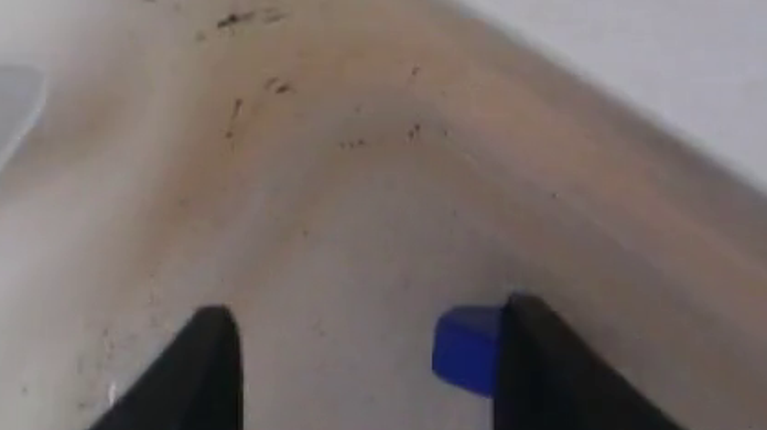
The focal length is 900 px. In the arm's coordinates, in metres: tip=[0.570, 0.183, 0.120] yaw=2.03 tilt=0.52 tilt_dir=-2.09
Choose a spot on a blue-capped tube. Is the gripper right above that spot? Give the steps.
Blue-capped tube: pixel (465, 352)
Where the gripper would land: (500, 289)
Gap right in the picture ≈ -0.008 m
Gap up in the picture ≈ -0.016 m
Picture right, in the arm's axes = (cos(yaw), sin(yaw)) = (cos(2.03), sin(2.03)) = (-0.443, 0.896)
Picture up, in the arm's axes = (-sin(yaw), cos(yaw)) = (-0.896, -0.443)
Move = gap right × picture right + gap up × picture up = -0.008 × (-0.443, 0.896) + (-0.016) × (-0.896, -0.443) = (0.018, 0.000) m
Goal = tip + move = (0.570, 0.183) + (0.018, 0.000) = (0.588, 0.183) m
Length of the move = √(0.018² + 0.000²) = 0.018 m
Lined up (within 0.02 m)? 0.018 < 0.02, so yes
